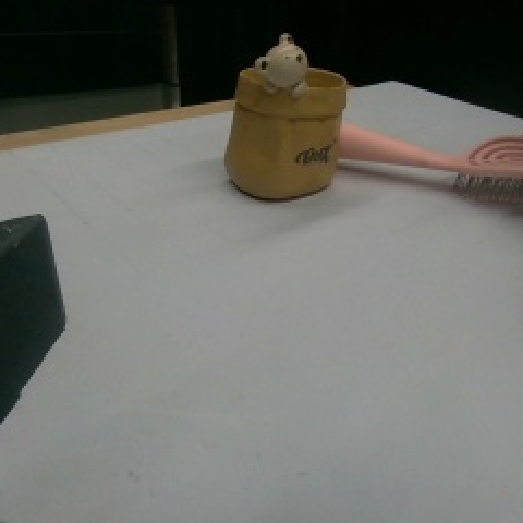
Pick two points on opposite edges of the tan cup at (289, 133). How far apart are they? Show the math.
Real span ≈ 7.5 cm
Endpoints: (232, 124), (337, 141)
Span in the image = sqrt((337 - 232)^2 + (141 - 124)^2) = 106 px
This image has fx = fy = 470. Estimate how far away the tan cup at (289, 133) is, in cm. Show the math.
Depth = focal length * real span / span in the image = 470 * 7.5 / 106 = 33.3 cm
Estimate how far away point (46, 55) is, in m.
1.555
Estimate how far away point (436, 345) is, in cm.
22.2
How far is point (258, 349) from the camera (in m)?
0.210
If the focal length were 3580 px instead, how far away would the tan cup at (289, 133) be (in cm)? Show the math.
Depth = focal length * real span / span in the image = 3580 * 7.5 / 106 = 253.3 cm
